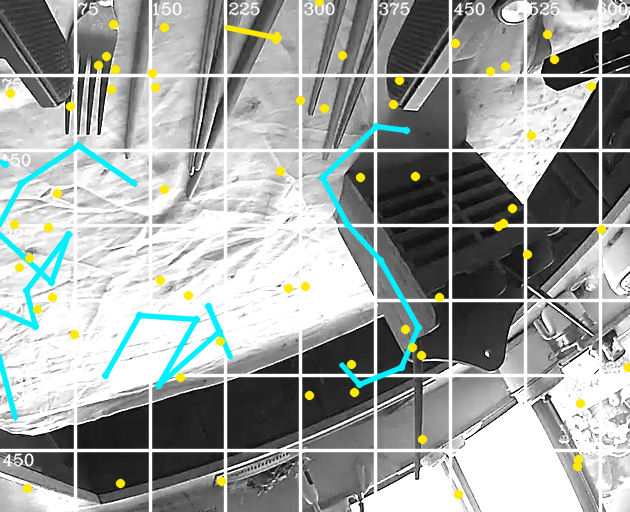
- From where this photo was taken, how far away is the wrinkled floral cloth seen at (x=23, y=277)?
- 269 millimeters
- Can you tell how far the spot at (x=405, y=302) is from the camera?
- 330 millimeters
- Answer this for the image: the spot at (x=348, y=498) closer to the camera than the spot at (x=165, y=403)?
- nope
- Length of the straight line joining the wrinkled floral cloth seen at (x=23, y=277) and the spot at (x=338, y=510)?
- 1709 millimeters
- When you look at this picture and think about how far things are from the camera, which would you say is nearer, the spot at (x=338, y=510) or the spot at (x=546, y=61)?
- the spot at (x=546, y=61)
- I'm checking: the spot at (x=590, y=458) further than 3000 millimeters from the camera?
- nope
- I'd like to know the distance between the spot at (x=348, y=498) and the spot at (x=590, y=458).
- 1440 millimeters
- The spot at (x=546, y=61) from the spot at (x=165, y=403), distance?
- 1279 millimeters
